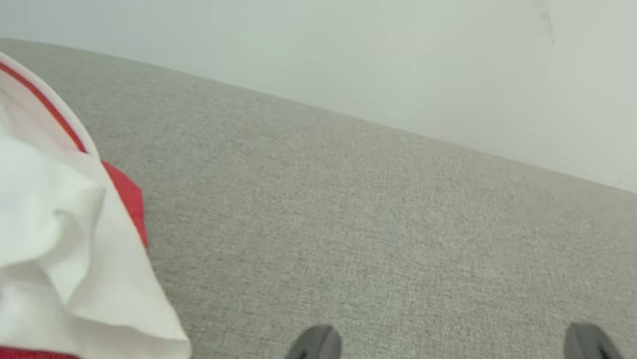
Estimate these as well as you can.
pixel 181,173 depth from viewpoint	29.4 centimetres
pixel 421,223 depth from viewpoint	28.3 centimetres
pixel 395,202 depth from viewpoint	30.0 centimetres
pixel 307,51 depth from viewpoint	58.1 centimetres
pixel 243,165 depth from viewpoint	31.1 centimetres
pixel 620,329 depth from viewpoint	23.0 centimetres
